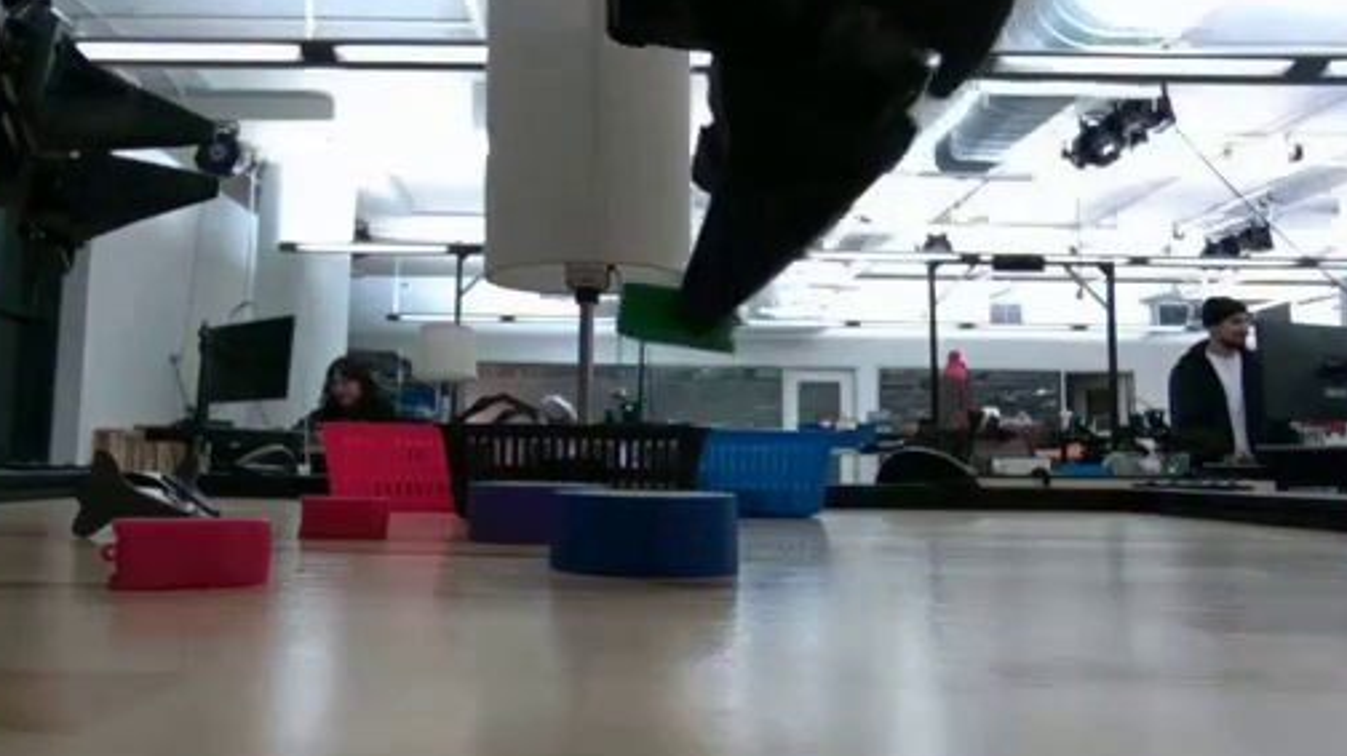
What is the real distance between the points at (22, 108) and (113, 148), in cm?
4.2
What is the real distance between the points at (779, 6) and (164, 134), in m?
0.301
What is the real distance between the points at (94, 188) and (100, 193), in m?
0.004
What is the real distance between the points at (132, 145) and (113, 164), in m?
0.065
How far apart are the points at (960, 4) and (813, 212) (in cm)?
7.8
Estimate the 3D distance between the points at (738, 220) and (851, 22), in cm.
6.6
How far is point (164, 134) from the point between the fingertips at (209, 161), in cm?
3.7
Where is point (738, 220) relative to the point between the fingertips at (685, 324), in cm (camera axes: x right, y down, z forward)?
1.5, -3.1, -1.6
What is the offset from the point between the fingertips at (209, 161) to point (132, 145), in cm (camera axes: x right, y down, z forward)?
-1.8, 0.3, -4.1
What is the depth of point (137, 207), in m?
0.455
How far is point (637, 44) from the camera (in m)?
0.316
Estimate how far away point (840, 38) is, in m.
0.233
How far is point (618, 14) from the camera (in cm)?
30.2
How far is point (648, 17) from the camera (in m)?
0.301
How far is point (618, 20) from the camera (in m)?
0.306
